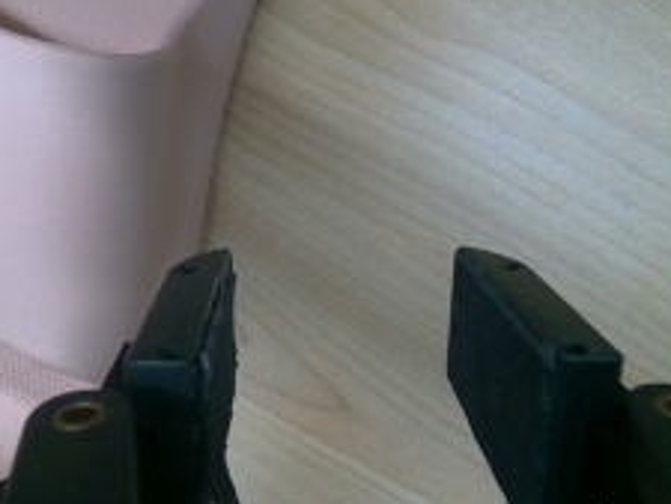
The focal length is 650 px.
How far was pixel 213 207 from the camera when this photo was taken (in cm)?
21.5

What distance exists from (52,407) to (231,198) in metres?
0.151

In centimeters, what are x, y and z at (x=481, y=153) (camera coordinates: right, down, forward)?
(4.9, -3.3, 22.2)

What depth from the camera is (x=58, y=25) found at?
19.3 cm

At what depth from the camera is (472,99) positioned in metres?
0.224

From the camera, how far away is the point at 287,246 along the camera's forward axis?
0.215 m

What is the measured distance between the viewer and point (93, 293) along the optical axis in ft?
0.506

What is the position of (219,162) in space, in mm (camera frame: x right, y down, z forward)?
(-39, -30, 216)

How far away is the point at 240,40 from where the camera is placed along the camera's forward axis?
209 mm

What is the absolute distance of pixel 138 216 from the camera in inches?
6.17

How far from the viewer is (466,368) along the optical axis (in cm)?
9.8

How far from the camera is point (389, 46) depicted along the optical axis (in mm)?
224

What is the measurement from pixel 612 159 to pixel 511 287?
0.156 meters

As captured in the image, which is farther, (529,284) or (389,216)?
(389,216)

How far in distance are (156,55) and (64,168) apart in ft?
0.113

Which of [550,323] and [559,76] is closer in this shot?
[550,323]

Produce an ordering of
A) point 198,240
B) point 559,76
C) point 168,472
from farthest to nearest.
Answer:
point 559,76, point 198,240, point 168,472

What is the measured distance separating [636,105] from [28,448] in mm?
223

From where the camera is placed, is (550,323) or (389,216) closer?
(550,323)

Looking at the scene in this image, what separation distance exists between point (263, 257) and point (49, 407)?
0.147 meters

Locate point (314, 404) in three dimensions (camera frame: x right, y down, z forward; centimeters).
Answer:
(-0.7, 5.0, 21.1)

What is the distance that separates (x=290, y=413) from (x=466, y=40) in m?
0.139

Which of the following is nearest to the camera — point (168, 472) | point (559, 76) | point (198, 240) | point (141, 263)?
point (168, 472)
